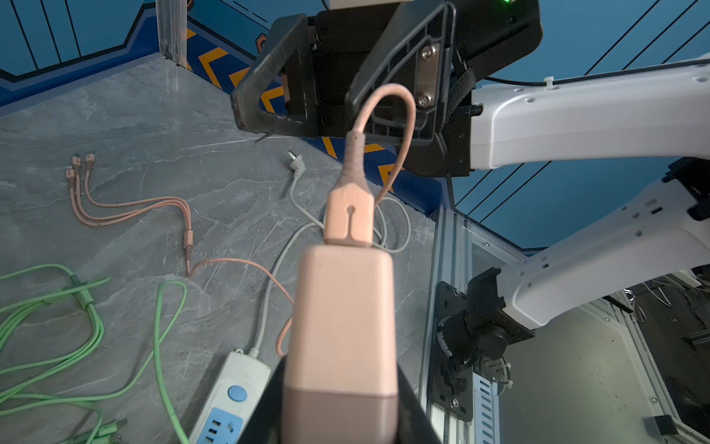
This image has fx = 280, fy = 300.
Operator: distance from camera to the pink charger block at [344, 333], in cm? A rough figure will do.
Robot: 7 centimetres
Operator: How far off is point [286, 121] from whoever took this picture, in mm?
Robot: 151 millimetres
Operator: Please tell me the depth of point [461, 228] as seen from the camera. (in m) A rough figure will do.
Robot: 0.70 metres
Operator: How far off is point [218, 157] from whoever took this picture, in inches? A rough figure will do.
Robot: 20 inches
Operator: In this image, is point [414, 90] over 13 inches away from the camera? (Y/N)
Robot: N
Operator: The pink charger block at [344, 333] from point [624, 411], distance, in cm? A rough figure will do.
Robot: 79 centimetres
